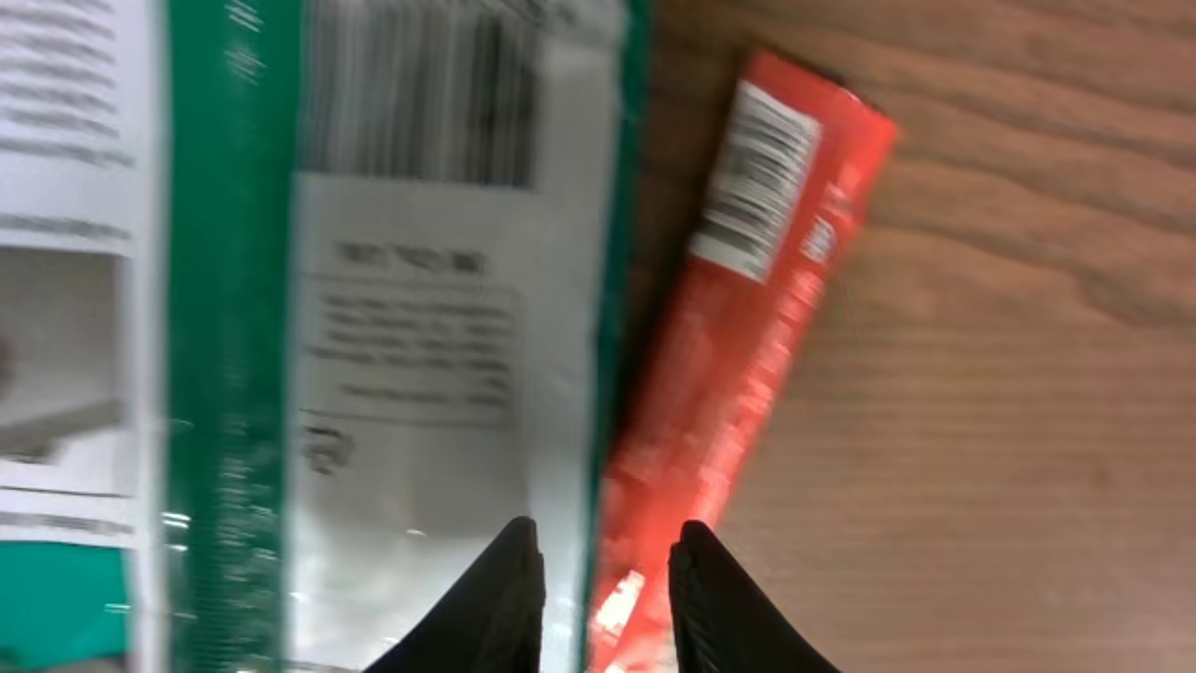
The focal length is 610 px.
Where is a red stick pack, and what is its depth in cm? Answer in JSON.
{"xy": [808, 141], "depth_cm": 11.4}
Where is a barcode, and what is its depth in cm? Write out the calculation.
Position in the image: (770, 143)
Endpoints: (733, 270), (782, 103)
Size in pixels = sqrt((782 - 733)**2 + (270 - 103)**2) = 174 px
Actual size ~ 3.2 cm
Depth = focal length * actual size / size in pixels = 610 * 3.2 / 174 = 11.2 cm
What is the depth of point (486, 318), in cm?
10.0
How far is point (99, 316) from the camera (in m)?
0.093
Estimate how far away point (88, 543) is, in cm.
9.8
